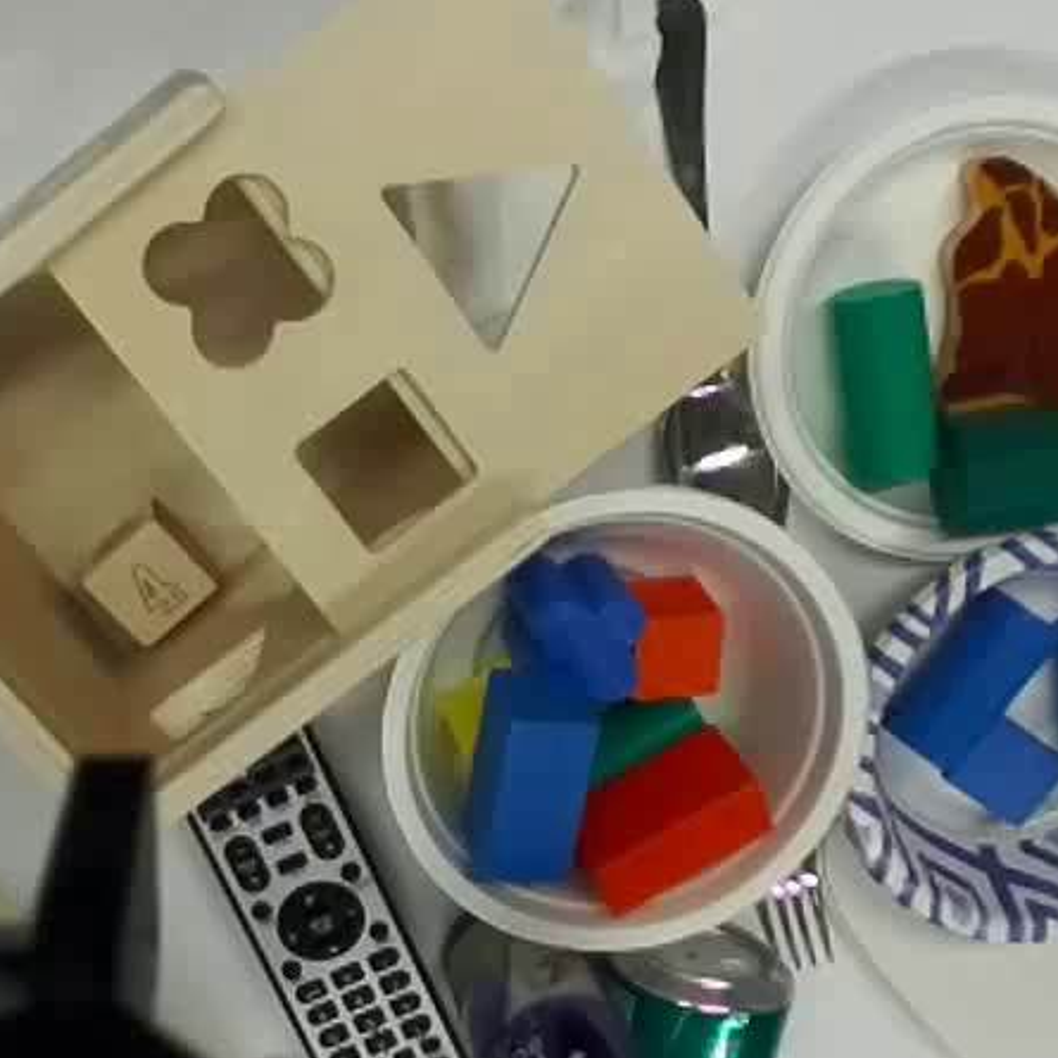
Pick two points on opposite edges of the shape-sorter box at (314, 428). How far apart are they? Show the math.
Real span: about 13.7 cm
Endpoints: (89, 145), (443, 590)
Span in the image = sqrt((443 - 89)^2 + (590 - 145)^2) = 569 px
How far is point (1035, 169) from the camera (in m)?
0.555
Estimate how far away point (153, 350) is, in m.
0.423
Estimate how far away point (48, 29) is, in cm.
52.4
